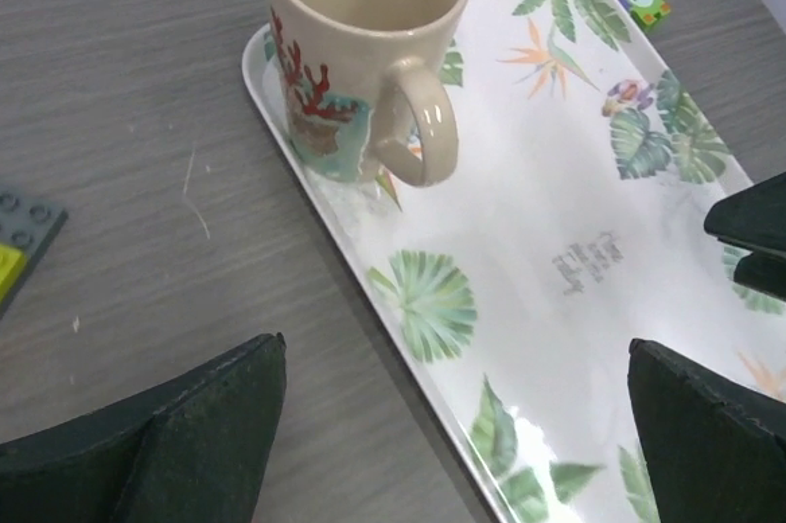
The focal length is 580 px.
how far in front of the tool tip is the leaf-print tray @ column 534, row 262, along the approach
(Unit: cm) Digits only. 17.0
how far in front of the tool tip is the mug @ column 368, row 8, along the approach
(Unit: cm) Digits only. 23.1
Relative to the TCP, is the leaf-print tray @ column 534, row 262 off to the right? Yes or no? yes
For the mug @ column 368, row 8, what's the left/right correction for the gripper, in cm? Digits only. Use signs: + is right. -5.0
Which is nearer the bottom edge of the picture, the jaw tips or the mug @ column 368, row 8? the jaw tips
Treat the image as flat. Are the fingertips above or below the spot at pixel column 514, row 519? above
